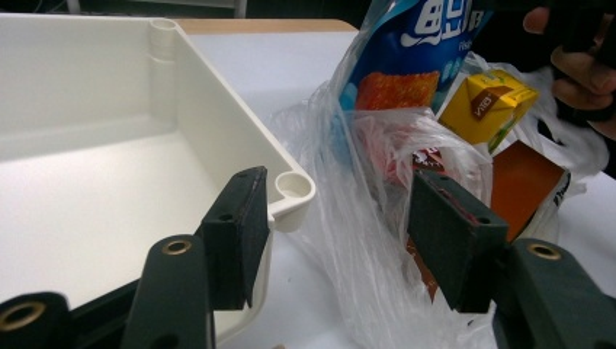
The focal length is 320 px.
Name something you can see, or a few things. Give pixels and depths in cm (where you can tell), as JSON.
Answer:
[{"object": "yellow carton", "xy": [485, 105], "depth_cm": 22.5}, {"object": "blue Fishtofu snack bag", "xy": [429, 28], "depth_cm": 20.1}, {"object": "white bin", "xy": [218, 80], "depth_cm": 19.1}, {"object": "orange-brown box", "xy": [526, 181], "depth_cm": 24.9}, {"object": "clear plastic bag", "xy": [363, 218]}]

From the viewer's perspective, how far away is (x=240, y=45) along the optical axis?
16.41 inches

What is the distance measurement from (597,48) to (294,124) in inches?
9.28

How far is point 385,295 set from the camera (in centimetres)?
19.6

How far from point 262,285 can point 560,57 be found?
0.276 m

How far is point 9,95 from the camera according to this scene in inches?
7.95

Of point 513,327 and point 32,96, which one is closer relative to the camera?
point 513,327

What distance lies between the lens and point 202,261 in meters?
0.062

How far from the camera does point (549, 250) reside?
64 millimetres

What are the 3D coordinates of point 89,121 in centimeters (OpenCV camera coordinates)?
(-16.9, -4.1, 24.1)

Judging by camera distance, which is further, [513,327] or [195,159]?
[195,159]

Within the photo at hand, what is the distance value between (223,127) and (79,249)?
107 mm

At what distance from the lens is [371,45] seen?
0.201 metres

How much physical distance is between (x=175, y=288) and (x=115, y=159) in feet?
0.697

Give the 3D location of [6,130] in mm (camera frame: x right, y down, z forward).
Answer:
(-205, -31, 213)

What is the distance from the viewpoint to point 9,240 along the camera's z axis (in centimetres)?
17.1

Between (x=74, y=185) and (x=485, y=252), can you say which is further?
(x=74, y=185)

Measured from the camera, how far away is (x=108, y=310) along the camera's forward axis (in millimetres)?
60
